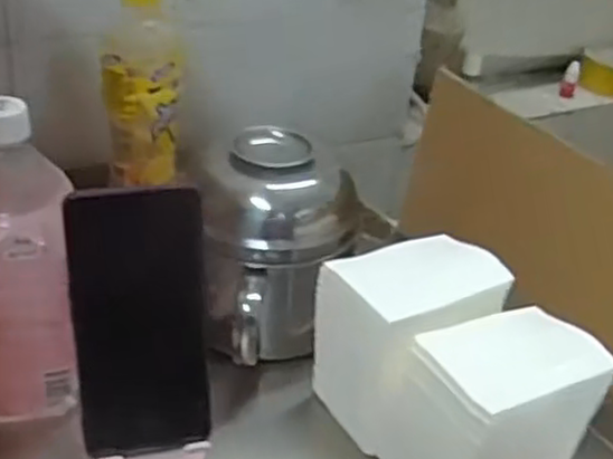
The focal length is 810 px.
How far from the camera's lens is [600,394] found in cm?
48.3

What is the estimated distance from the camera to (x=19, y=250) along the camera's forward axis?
17.69 inches

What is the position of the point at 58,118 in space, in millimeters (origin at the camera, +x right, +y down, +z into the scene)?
(-218, -97, 701)

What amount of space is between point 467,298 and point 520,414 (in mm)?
78

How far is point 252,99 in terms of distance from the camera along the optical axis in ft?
2.50

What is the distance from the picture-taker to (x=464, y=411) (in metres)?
0.43

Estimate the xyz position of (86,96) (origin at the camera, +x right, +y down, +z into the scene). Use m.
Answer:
(-0.195, -0.118, 0.709)

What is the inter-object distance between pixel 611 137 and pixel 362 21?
52.4cm

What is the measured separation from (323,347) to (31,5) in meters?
0.38

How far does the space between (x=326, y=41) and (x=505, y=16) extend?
53.1 centimetres

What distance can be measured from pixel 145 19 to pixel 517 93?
714 millimetres

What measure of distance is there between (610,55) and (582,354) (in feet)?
2.87

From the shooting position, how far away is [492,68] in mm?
1262

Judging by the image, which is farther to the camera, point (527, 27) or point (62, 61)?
point (527, 27)

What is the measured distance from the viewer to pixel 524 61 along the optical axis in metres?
1.25

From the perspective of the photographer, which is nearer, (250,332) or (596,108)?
(250,332)

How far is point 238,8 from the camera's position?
2.423ft

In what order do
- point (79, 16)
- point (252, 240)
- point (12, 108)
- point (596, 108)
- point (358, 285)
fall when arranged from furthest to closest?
point (596, 108), point (79, 16), point (252, 240), point (358, 285), point (12, 108)

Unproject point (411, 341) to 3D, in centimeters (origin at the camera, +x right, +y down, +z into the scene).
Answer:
(5.9, 6.3, 46.4)

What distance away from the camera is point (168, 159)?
27.08 inches

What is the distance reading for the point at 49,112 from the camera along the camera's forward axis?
696mm

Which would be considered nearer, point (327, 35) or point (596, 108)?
point (327, 35)

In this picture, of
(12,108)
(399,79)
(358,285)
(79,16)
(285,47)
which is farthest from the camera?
(399,79)
